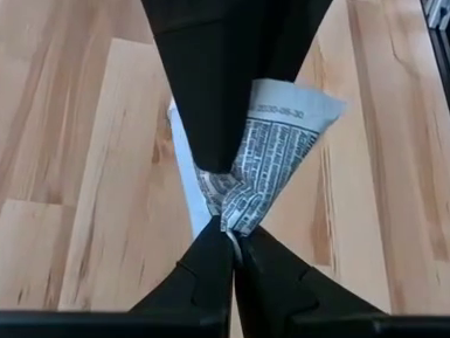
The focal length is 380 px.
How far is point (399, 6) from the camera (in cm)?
40.3
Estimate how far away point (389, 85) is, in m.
0.350
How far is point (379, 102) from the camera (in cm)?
33.9
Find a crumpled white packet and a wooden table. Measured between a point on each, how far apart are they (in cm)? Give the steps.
Crumpled white packet: at (272, 149), depth: about 9.2 cm
Wooden table: at (2, 171), depth: about 24.2 cm
Difference in the image plane: about 14.5 cm
Depth difference = 24.2 - 9.2 = 15.0 cm
Distance = sqrt(difference in the image plane^2 + depth difference^2) = sqrt(14.5^2 + 15.0^2) = 20.9 cm
